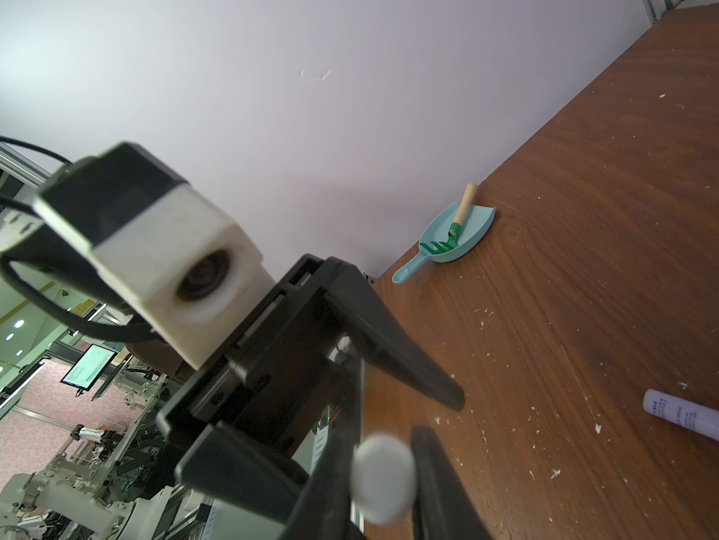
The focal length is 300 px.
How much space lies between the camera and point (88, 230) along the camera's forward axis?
8.2 cm

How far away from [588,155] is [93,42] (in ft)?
2.658

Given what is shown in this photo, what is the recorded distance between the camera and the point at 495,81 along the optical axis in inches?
21.39

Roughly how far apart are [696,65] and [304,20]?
1.837 feet

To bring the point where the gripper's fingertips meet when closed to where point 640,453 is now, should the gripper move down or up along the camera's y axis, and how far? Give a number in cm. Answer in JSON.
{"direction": "down", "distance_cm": 8.0}

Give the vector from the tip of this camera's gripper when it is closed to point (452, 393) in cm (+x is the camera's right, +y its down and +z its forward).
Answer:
(3.7, -0.1, 3.3)

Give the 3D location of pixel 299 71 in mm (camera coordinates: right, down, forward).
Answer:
(-106, -328, 537)

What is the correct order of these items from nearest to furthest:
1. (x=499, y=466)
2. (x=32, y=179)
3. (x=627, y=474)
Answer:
(x=627, y=474)
(x=499, y=466)
(x=32, y=179)

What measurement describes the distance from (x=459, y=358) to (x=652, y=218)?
0.258 meters

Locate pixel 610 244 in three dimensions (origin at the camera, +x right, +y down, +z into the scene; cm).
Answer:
(28.5, -2.7, 33.3)

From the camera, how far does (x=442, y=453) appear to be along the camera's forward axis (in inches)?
3.15

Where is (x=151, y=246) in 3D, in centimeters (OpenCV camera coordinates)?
(-5.5, -0.6, 8.2)

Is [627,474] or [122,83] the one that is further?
[122,83]

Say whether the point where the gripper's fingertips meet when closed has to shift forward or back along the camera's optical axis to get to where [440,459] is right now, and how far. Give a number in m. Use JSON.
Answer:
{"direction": "back", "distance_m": 0.018}

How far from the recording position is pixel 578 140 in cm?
47.1

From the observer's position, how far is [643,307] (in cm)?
27.4

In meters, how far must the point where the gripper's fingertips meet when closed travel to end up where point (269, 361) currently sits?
0.063

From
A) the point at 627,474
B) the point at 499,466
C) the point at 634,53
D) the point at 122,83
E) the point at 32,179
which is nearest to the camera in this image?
the point at 627,474

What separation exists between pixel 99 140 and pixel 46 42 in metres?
0.146

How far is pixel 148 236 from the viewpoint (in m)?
0.083

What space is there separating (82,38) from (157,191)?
0.670 metres

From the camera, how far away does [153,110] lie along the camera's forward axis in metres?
0.568

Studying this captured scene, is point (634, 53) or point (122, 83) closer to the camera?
point (634, 53)

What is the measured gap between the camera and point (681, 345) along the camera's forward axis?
0.238 m

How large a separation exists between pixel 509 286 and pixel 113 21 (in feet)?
2.394

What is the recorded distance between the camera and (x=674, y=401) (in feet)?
0.703
